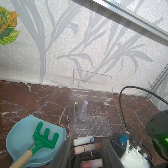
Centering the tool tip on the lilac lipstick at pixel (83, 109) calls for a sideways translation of 9 mm to the left.
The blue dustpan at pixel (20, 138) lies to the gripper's left.
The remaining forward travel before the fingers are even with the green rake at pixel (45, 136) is 135 mm.
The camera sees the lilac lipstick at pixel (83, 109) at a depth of 371 mm.
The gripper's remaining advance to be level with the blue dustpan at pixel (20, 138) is 125 mm.
